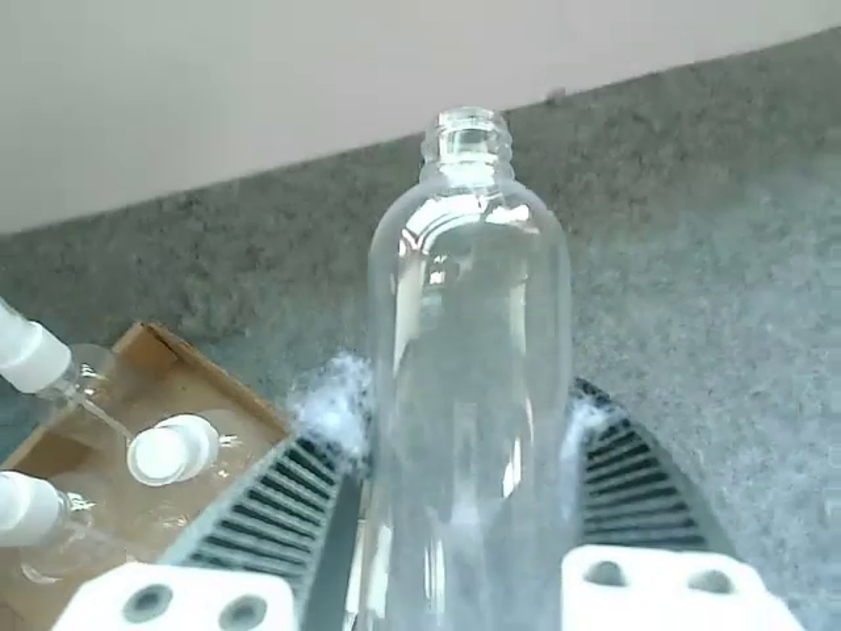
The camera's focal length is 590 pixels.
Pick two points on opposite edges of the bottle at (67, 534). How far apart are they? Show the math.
Real size ≈ 5.4 cm
Edges: (67, 473), (67, 579)
Size in pixels = 579 - 473 = 106 px
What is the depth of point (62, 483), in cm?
32.0
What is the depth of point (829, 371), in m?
0.33
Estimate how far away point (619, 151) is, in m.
0.39
